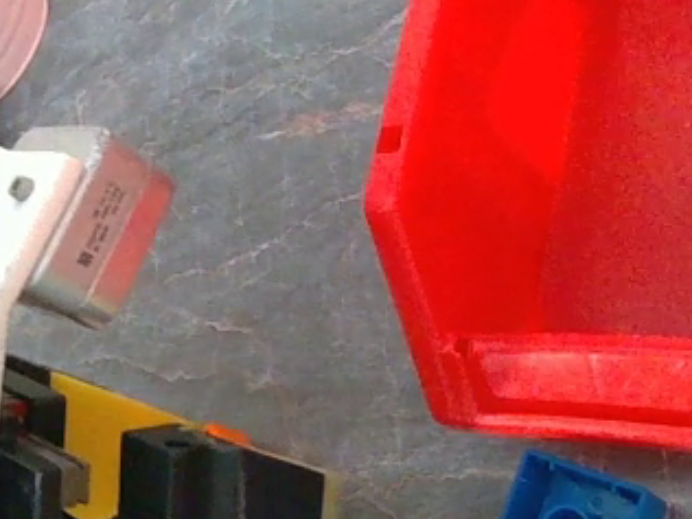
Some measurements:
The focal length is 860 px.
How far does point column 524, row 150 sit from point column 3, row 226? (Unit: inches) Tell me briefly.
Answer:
Roughly 5.5 inches.
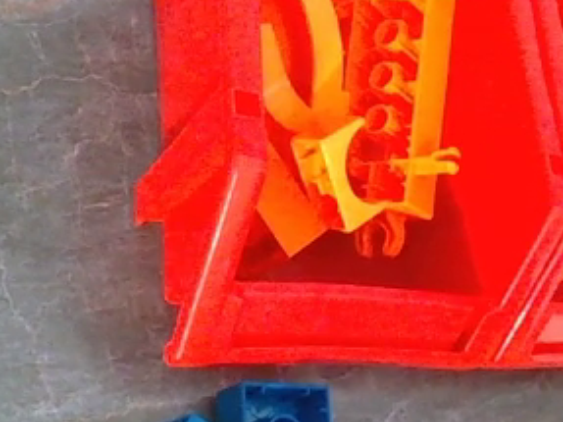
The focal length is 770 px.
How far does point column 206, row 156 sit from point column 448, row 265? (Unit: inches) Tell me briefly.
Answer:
Roughly 4.5 inches.
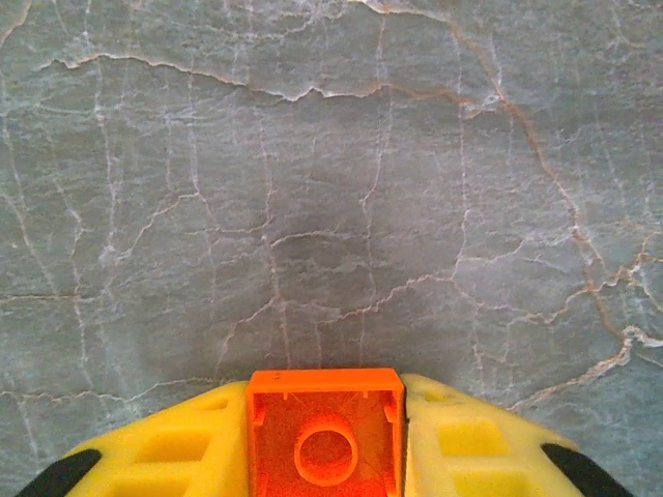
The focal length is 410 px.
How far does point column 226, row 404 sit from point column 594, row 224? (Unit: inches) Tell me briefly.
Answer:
Roughly 3.6 inches.
